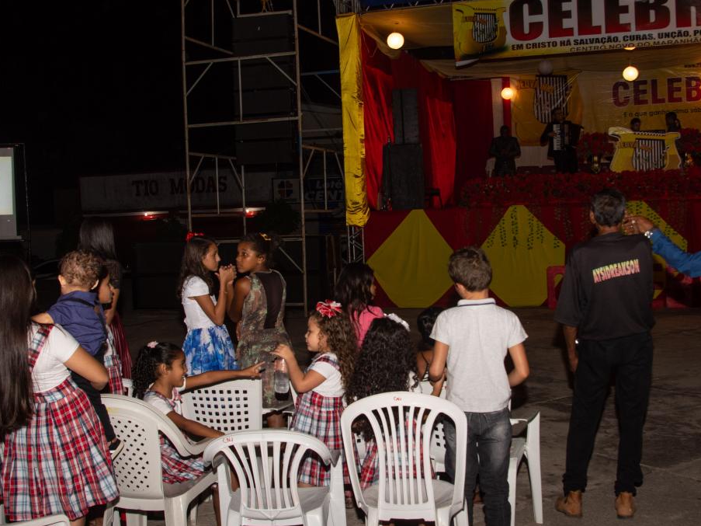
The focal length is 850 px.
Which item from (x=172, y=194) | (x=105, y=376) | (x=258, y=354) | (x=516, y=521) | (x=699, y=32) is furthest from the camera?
(x=172, y=194)

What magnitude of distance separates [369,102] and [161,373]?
8575 millimetres

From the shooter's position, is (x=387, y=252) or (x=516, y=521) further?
(x=387, y=252)

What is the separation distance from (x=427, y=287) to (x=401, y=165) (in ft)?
5.87

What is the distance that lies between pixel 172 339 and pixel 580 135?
9220 mm

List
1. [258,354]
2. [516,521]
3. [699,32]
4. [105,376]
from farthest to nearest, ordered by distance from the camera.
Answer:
1. [699,32]
2. [258,354]
3. [516,521]
4. [105,376]

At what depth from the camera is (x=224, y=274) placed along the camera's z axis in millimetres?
5671

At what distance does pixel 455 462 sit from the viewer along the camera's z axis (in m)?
3.57

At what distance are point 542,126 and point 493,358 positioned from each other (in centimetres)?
1455

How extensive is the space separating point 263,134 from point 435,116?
3.81 metres

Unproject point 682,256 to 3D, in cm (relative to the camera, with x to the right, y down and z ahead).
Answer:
(171, -3, 435)

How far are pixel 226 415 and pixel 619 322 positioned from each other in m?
2.02

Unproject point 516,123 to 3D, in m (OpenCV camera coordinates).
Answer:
(3.42, -2.86, 17.45)

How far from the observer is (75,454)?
3.27 metres

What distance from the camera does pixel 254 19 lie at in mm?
12565

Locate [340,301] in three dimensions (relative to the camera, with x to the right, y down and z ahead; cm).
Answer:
(-5, 19, 436)

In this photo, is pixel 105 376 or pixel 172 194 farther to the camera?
pixel 172 194

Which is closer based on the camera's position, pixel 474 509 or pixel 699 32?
pixel 474 509

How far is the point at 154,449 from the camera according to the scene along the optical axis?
367 cm

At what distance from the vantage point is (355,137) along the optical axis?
11.6 m

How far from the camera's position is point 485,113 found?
17.2 meters

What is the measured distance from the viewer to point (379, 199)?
1245 centimetres

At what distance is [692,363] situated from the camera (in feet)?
26.5
